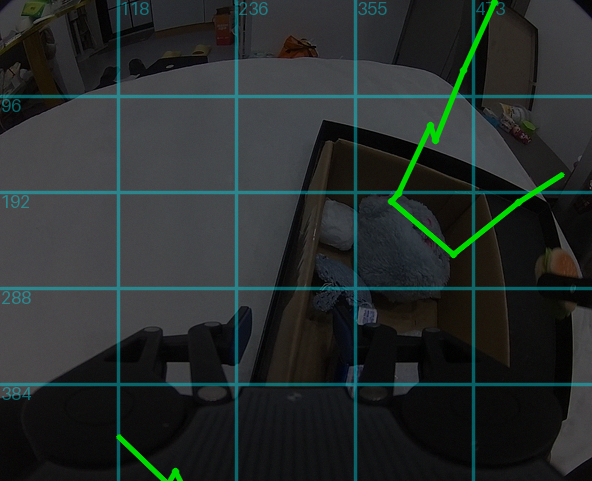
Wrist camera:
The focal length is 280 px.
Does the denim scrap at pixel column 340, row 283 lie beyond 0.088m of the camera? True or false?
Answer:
true
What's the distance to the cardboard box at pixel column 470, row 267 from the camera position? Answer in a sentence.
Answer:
The distance between the lens and the cardboard box at pixel column 470, row 267 is 0.198m.
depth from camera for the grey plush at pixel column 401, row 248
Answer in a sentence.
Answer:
The depth at the grey plush at pixel column 401, row 248 is 0.187m.
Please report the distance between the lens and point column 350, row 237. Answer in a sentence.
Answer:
In this image, the depth of point column 350, row 237 is roughly 0.230m.
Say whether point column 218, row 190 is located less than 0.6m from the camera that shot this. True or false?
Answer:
true
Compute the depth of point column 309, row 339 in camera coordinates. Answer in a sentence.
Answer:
Looking through the camera, point column 309, row 339 is about 0.208m away.
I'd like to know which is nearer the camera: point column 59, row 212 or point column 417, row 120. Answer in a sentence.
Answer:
Of point column 59, row 212 and point column 417, row 120, the lower depth value goes to point column 59, row 212.
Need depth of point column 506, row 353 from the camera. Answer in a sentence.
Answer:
From where the picture was taken, point column 506, row 353 is about 0.130m away.
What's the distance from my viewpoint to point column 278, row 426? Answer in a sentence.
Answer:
The distance between the lens and point column 278, row 426 is 0.048m.
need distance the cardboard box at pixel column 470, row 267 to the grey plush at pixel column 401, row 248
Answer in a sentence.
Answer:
Going straight from the cardboard box at pixel column 470, row 267 to the grey plush at pixel column 401, row 248 covers 0.075m.
